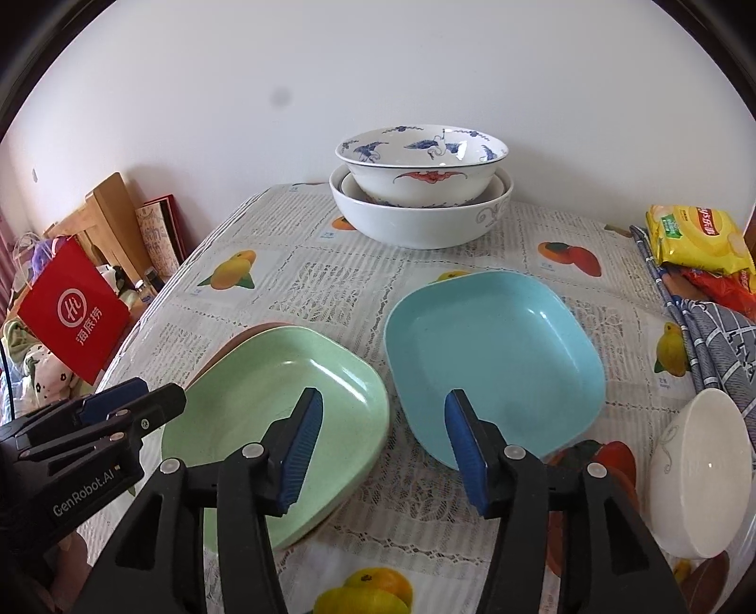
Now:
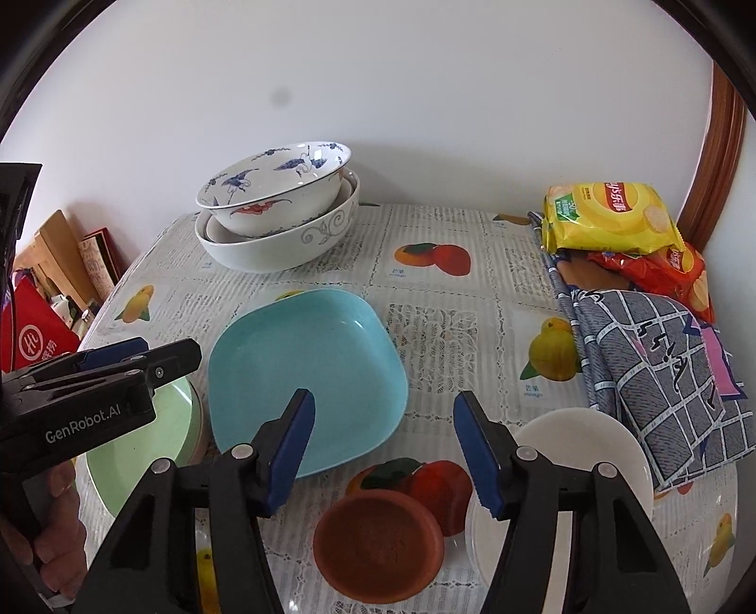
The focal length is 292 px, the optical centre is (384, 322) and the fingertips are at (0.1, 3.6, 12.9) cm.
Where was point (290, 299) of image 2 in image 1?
[467, 277]
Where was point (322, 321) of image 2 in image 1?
[508, 303]
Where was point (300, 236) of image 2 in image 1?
[476, 215]
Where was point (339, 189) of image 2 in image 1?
[492, 178]
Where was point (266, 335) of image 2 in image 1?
[448, 309]
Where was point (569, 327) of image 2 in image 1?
[680, 331]
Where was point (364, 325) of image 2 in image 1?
[547, 312]
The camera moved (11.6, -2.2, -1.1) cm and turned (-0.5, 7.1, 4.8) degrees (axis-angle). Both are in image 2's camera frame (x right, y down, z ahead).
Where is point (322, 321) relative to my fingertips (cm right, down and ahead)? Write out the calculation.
Match in image 1: (508, 303)
Lens distortion: small
Corrected for the turn = (508, 303) rotated by (0.5, -7.1, -4.8) degrees = (465, 293)
Disparity in x = 465 - 322 = 143 px
Pixels from centre = 465 - 384 = 81 px
Depth = (focal length * move right - pixels from centre * move ahead) / disparity = (292 * 11.6 - 81 * (-1.1)) / 143 = (3387.2 - (-89.1)) / 143 = 3476.3 / 143 = 24.3 cm
Right of the camera = (x - centre x) * depth / focal length = (322 - 384) * 24.3 / 292 = -5.2 cm
Down from the camera = (y - centre y) * depth / focal length = (321 - 322) * 24.3 / 292 = -0.1 cm
Offset = (right, down, depth) - fingertips = (-5.2, -0.1, 24.3) - (0.1, 3.6, 12.9) = (-5.3, -3.7, 11.4) cm
Is that point where the fingertips would close? no
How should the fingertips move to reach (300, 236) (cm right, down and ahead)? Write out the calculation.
Match in image 1: (476, 215)
Lens distortion: too large to triangulate
Depth ~ 24.3 cm
Right of the camera ~ -7.4 cm
Down from the camera ~ -7.6 cm
Offset = (right, down, depth) - fingertips = (-7.4, -7.6, 24.3) - (0.1, 3.6, 12.9) = (-7.5, -11.2, 11.4) cm
Is that point where the fingertips would close? no
